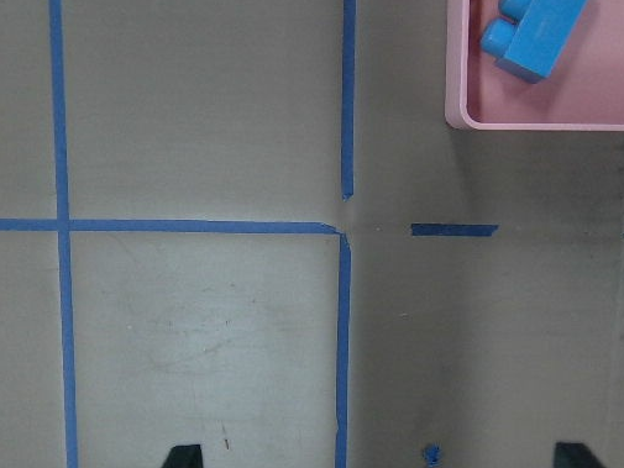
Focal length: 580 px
[INFO] the point at (161, 267) observed depth: 49.3 cm.
[INFO] the point at (4, 414) camera range: 51.8 cm.
[INFO] the point at (445, 287) to the point at (529, 379) dist: 11.3 cm.
[INFO] Euclidean distance the point at (393, 137) to the point at (4, 414): 41.4 cm.
